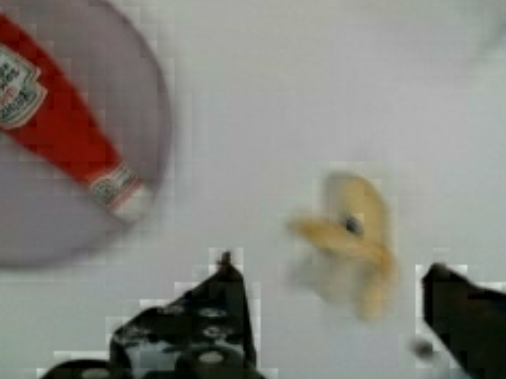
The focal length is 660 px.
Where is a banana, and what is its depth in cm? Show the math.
Location: (349, 248)
Edges: (328, 197), (386, 310)
Size in the image = √((386 − 328)² + (310 − 197)²) = 127 px
Physical size ≈ 10.9 cm
Depth = focal length × physical size / size in the image = 660 × 10.9 / 127 = 56.6 cm
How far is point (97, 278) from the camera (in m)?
0.56
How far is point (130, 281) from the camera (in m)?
0.56
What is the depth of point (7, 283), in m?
0.56
